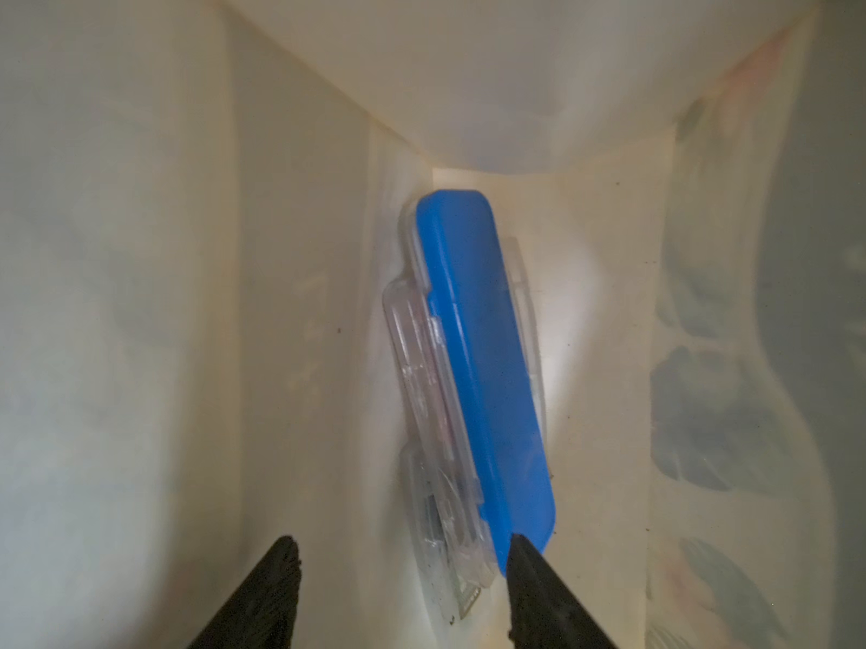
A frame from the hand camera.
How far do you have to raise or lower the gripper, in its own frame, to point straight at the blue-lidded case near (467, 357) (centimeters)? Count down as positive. -2.2
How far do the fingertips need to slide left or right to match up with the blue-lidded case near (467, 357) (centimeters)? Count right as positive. +2.5
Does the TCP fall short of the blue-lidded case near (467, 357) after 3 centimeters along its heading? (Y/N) Y.
